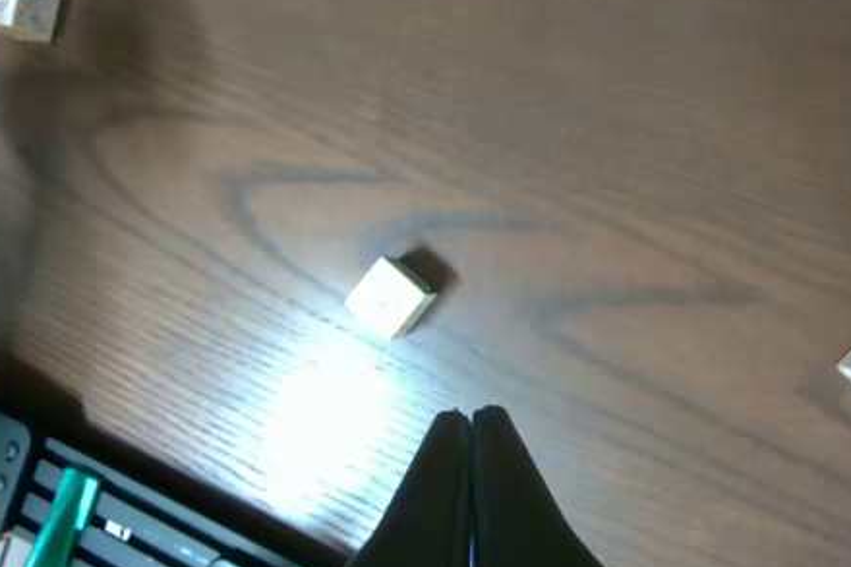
* **the pale wooden cube @ (387, 302) est. width:** 3.3 cm
* **the pale wooden cube @ (387, 302) depth:** 31.3 cm
